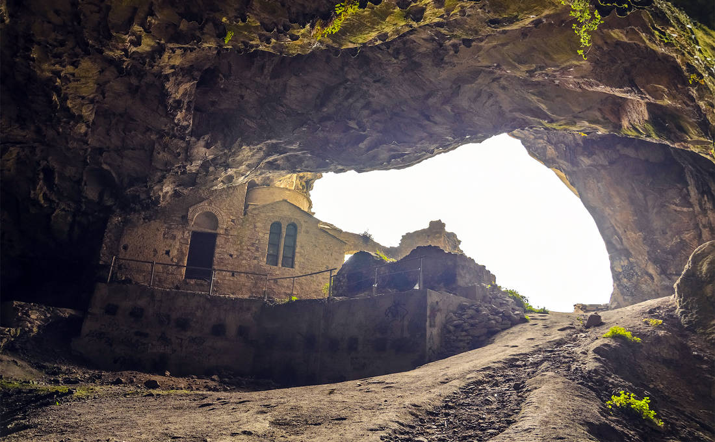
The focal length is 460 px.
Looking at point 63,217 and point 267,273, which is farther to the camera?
point 267,273

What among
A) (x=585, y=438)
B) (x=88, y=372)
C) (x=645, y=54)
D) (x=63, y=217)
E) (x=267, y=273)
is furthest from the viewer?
(x=267, y=273)

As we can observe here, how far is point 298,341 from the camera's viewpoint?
14719mm

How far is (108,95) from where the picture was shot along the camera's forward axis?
13.2 m

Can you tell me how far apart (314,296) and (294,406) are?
12520mm

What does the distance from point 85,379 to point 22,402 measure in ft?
8.49

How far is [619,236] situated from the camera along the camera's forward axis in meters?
16.6

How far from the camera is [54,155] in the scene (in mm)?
14008

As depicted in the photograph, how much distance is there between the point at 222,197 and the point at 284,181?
5643 mm

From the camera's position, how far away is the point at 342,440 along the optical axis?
622cm

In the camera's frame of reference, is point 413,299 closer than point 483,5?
No

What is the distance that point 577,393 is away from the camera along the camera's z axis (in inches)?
299

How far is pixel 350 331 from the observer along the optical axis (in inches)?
555

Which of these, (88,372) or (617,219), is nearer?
(88,372)

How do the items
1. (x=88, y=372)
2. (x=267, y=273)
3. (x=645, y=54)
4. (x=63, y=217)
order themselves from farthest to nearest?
(x=267, y=273) > (x=63, y=217) > (x=88, y=372) > (x=645, y=54)

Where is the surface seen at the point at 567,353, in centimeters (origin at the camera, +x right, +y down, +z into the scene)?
(446, 283, 970)

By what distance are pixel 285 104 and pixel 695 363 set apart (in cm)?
1229

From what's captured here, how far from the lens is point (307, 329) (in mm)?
14797

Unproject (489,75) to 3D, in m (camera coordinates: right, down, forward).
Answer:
(3.54, -3.88, 12.19)

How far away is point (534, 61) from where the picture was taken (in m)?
10.3

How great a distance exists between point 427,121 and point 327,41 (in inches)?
216

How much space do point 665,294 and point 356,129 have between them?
11533 millimetres

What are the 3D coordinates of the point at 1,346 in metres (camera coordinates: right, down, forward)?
(-8.71, 3.06, 11.16)
